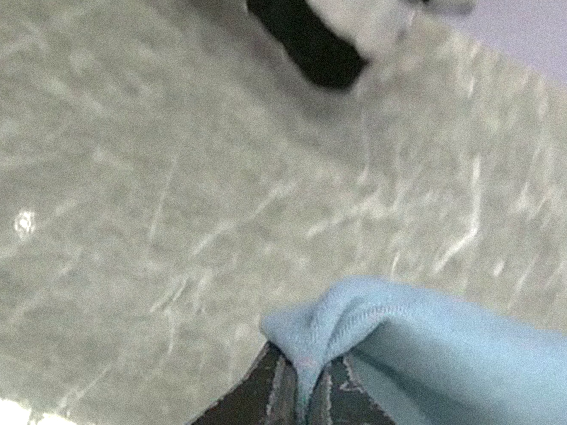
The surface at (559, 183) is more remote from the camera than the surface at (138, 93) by 13 cm.
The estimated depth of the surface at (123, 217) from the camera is 52 cm.
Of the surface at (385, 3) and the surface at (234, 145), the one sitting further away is the surface at (234, 145).
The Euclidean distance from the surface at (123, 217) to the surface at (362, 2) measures 24 cm.
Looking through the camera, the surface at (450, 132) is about 69 cm away.
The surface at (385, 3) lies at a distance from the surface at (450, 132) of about 24 cm.
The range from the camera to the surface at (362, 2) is 49 cm.
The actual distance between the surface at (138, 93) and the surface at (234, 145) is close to 9 cm.
